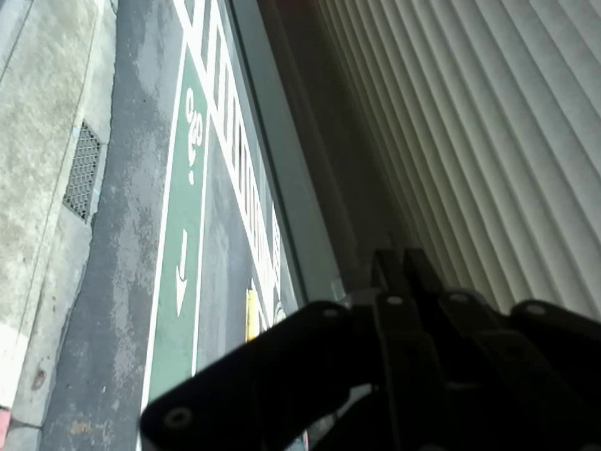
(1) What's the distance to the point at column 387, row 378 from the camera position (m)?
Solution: 0.088 m
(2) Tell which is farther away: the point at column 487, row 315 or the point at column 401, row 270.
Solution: the point at column 401, row 270
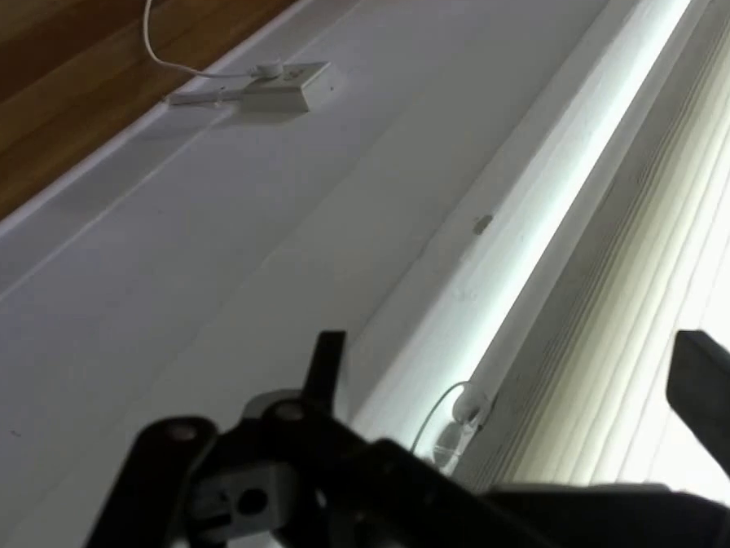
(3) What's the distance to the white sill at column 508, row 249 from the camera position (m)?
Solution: 0.260 m
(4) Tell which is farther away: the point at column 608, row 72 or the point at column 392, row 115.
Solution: the point at column 392, row 115
